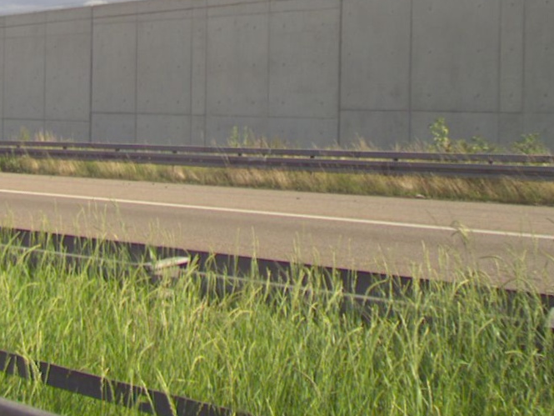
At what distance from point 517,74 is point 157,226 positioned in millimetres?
14547

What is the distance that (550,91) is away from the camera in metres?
23.6

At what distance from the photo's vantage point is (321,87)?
86.7ft

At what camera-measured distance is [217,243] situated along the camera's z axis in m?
10.8

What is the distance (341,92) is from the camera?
1029 inches

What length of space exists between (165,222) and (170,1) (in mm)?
17625

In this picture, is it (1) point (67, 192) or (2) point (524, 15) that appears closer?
(1) point (67, 192)

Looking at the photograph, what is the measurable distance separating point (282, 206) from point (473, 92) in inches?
409

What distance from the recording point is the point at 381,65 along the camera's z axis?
83.7ft

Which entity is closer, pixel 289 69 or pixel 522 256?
pixel 522 256

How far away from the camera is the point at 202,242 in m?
10.8

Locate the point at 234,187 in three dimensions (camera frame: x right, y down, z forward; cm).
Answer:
(-107, -47, 2067)

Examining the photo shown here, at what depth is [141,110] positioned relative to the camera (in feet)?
97.4

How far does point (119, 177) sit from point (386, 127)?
8171 mm

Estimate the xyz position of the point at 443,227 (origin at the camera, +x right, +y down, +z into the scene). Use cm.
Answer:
(240, 23, 1332)

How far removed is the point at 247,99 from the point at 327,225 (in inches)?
594

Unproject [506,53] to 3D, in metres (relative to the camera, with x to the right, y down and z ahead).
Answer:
(6.03, -4.09, 23.92)

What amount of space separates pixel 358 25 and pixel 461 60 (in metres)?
3.18

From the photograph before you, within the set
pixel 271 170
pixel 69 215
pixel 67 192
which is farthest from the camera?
pixel 271 170

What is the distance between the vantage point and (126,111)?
98.4ft

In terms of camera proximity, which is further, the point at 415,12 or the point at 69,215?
the point at 415,12

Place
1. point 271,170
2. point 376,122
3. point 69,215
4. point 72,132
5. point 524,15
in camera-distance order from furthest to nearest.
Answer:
1. point 72,132
2. point 376,122
3. point 524,15
4. point 271,170
5. point 69,215

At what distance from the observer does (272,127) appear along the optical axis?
27.3 m
